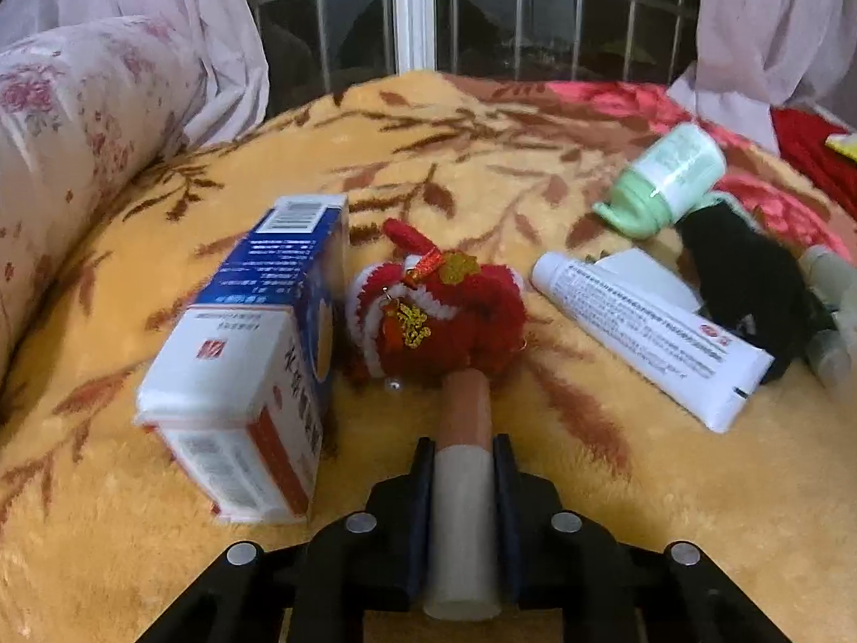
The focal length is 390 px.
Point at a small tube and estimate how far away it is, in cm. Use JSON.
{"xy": [464, 530], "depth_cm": 8.4}
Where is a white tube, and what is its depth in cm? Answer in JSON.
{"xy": [693, 358], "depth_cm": 13.0}
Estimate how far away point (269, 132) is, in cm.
36.9
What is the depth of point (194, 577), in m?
0.076
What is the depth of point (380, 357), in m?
0.128
